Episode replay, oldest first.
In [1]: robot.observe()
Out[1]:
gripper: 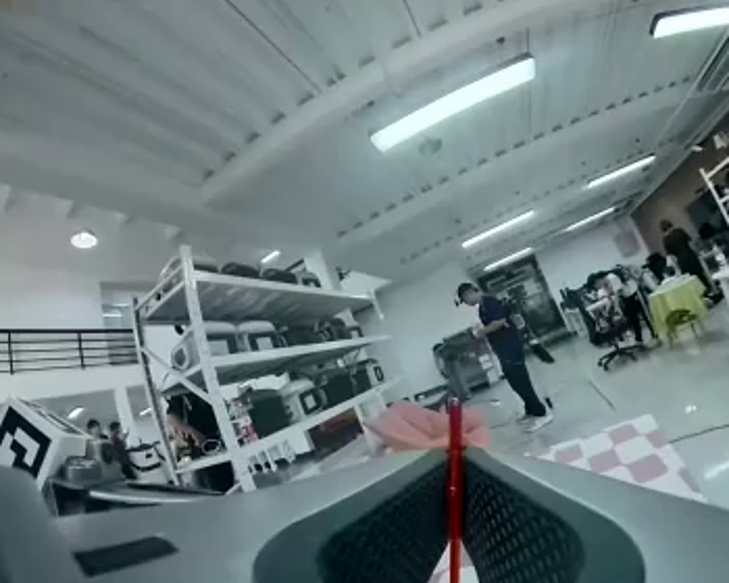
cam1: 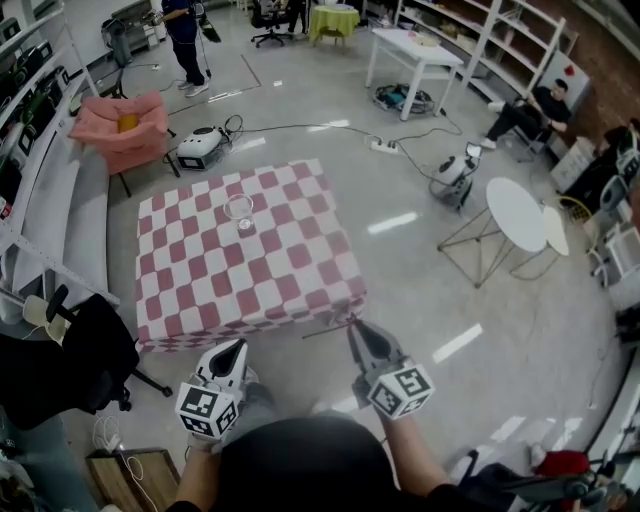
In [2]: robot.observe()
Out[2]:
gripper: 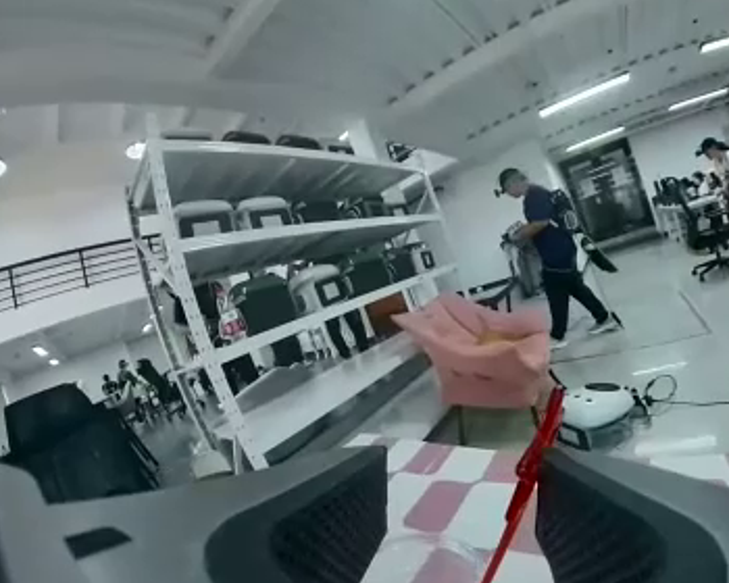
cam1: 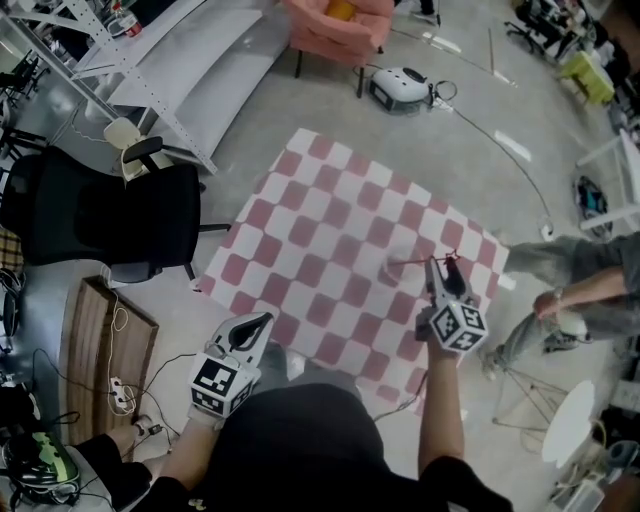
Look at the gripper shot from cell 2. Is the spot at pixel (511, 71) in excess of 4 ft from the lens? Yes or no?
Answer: Yes.
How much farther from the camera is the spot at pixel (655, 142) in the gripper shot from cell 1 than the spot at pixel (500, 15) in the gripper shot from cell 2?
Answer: 4.4 ft.
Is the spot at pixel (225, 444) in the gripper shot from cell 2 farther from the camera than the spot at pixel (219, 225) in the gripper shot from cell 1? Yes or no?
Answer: No.
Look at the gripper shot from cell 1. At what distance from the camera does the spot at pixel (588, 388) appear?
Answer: 9.4 ft.
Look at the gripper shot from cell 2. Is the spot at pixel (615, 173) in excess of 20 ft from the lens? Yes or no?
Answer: No.
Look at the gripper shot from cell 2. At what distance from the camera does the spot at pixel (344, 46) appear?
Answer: 7.3 ft.
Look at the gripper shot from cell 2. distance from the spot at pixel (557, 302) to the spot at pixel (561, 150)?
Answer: 11.3 ft.
